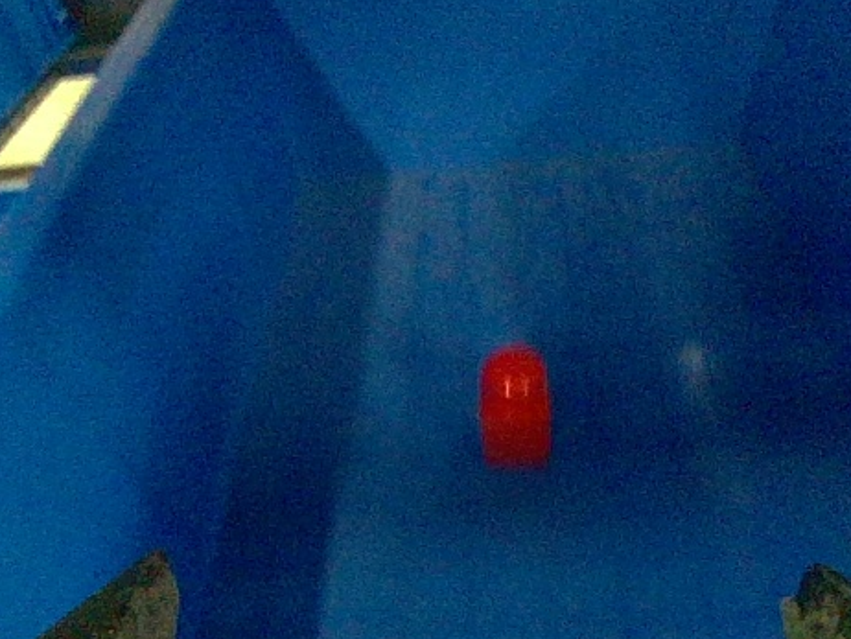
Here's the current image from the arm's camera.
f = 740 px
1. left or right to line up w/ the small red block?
Right.
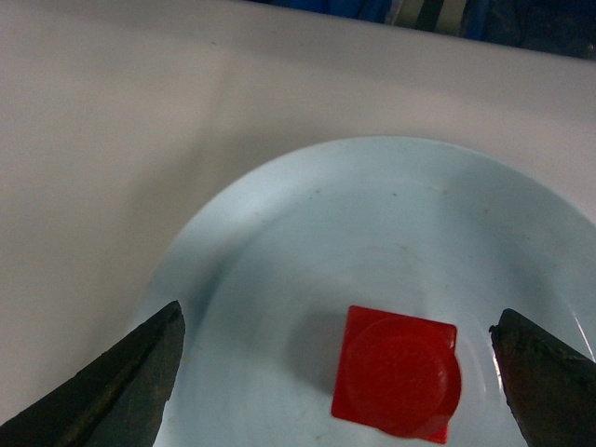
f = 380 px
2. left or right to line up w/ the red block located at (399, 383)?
Right.
